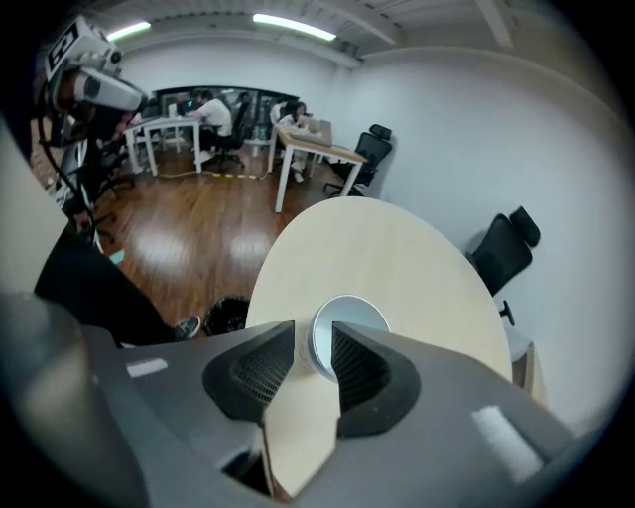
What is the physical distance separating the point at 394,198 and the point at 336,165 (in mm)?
838

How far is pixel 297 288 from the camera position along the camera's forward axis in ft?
0.716

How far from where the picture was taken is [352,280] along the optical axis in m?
0.262

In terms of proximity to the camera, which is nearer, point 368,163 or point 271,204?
point 271,204

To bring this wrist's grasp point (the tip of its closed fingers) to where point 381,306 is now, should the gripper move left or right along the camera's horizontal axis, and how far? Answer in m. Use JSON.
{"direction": "right", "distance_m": 0.122}

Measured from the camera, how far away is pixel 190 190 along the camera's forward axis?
123.7 centimetres

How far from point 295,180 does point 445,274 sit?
2.059 metres

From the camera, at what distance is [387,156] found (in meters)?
1.651

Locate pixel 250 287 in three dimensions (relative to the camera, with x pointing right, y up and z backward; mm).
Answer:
(-404, -229, -854)

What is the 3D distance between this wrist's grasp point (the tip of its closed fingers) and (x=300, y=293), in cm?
11.0

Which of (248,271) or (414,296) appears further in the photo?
(248,271)

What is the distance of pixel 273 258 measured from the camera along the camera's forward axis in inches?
9.42

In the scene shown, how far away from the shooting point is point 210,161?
174.5 centimetres

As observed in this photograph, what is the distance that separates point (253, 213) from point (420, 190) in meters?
1.716

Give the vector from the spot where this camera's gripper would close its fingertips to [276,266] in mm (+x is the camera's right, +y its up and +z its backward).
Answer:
(-57, 27, -125)

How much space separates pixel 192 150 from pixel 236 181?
5.105 feet

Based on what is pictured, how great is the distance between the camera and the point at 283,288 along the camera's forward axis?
21.1cm

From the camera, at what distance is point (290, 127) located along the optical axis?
1.315m

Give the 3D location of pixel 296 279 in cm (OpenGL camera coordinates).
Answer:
(-3.2, -4.6, -22.8)

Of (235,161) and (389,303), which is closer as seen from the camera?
(389,303)

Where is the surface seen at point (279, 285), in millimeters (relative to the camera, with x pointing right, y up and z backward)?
(-55, -52, -212)

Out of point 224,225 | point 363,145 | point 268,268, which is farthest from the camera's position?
point 363,145

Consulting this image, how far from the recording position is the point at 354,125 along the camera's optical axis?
2.033 meters

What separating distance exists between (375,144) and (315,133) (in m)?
0.793

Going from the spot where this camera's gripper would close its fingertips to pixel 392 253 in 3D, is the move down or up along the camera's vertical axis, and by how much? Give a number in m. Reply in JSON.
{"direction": "up", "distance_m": 0.044}

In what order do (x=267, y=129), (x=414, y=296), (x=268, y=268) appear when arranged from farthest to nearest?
(x=267, y=129) → (x=414, y=296) → (x=268, y=268)

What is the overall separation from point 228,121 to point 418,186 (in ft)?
7.653
